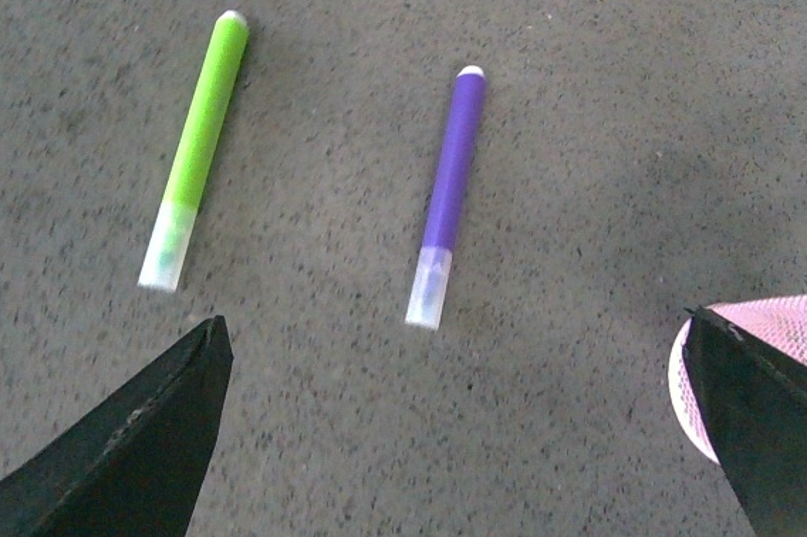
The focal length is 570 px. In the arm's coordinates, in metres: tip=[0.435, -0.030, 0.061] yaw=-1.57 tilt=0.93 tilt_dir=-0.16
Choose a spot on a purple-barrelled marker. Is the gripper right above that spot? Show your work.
Purple-barrelled marker: pixel (432, 274)
Spot straight below the gripper: (334, 398)
Offset right in the picture: about 0.040 m
Offset up in the picture: about 0.055 m
Picture right, in the arm's axes = (cos(yaw), sin(yaw)) = (cos(-1.57), sin(-1.57)) = (0.001, -1.000)
Picture up, in the arm's axes = (-sin(yaw), cos(yaw)) = (1.000, 0.001)
Move = offset right * picture right + offset up * picture up = 0.040 * (0.001, -1.000) + 0.055 * (1.000, 0.001) = (0.055, -0.040) m
Target = tip + move = (0.435, -0.030) + (0.055, -0.040) = (0.490, -0.070) m
Distance to move = sqrt(0.055^2 + (-0.040)^2) = 0.068 m
Lined up (within 0.02 m)? 0.068 >= 0.02, so no
